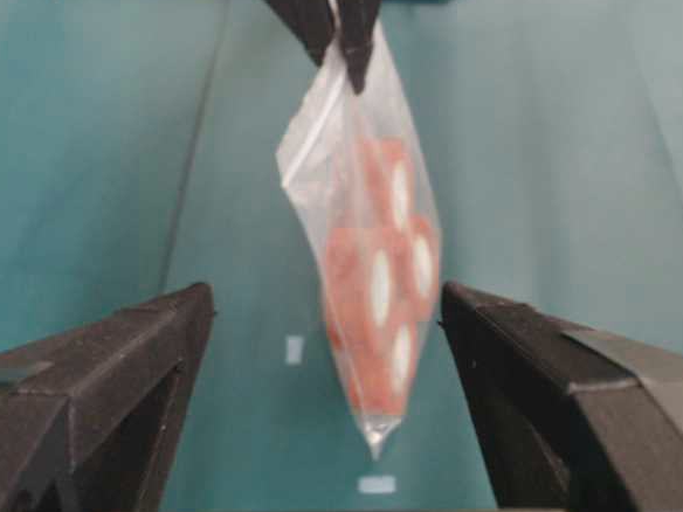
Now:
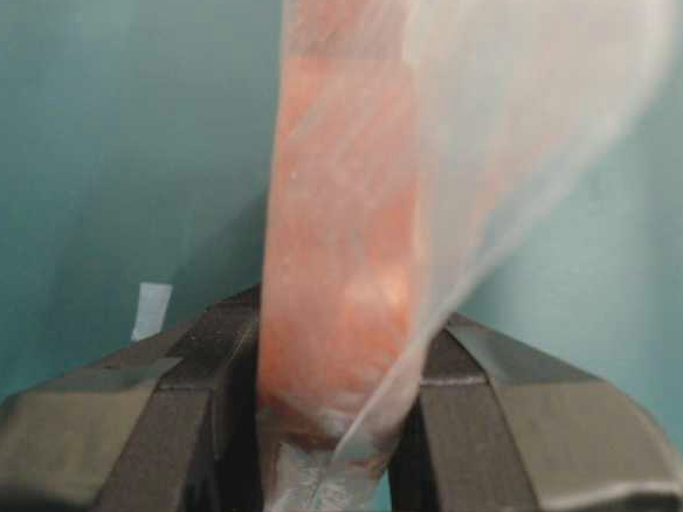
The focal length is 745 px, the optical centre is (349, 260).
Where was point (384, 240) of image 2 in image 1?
[400, 303]
